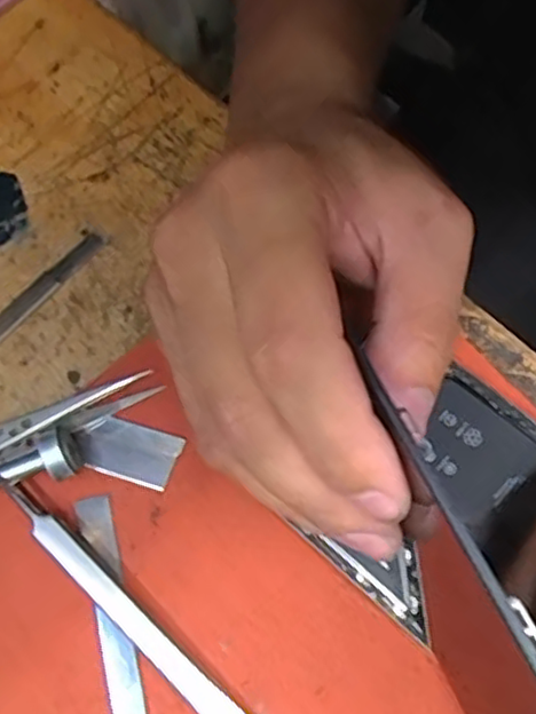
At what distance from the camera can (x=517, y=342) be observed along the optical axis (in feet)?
0.829

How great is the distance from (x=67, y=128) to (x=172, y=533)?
0.179 m

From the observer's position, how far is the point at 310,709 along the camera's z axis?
0.699 feet

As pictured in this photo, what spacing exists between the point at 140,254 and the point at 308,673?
16.5 centimetres

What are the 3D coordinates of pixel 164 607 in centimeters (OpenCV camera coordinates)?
(-3.2, 7.9, 23.1)

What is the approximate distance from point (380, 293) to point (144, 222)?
0.438ft

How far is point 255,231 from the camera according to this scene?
0.167 m

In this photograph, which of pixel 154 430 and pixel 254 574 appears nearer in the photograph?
pixel 254 574

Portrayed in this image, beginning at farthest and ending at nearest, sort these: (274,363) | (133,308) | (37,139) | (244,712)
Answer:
(37,139) → (133,308) → (244,712) → (274,363)

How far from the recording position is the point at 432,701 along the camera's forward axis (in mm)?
208

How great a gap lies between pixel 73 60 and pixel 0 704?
25.6cm

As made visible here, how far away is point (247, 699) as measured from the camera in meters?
0.217

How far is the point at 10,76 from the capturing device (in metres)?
0.330

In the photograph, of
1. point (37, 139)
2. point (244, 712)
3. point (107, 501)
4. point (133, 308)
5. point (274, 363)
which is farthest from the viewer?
point (37, 139)

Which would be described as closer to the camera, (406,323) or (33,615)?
(406,323)

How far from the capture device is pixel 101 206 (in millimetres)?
300

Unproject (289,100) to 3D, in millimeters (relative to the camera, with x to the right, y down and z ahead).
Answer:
(7, -83, 241)

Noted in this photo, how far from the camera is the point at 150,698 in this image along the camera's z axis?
0.220 metres

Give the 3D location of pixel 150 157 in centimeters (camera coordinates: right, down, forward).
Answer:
(-4.7, -8.1, 30.5)

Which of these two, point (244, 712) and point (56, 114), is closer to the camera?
point (244, 712)

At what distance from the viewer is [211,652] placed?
8.82 inches

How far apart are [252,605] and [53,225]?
0.552 feet
